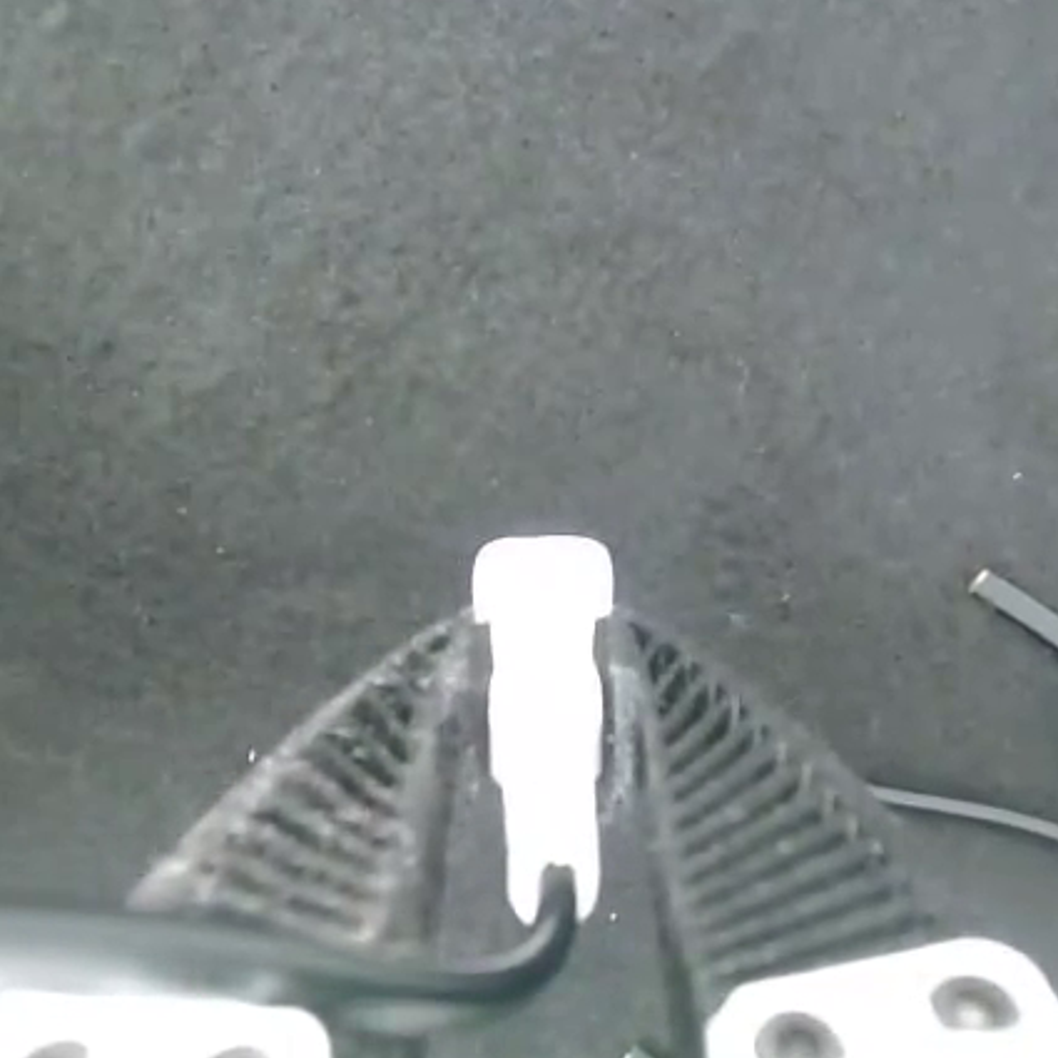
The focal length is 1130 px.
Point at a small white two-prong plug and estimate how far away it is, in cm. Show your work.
Position in the image: (543, 713)
Edge pixels: (489, 730), (601, 730)
Apparent size = 601 - 489 = 112 px
Real size ≈ 1.3 cm
Depth = focal length · real size / apparent size = 1130 · 1.3 / 112 = 13.1 cm
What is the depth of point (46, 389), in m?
0.173
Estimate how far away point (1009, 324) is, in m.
0.192
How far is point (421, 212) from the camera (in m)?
0.179
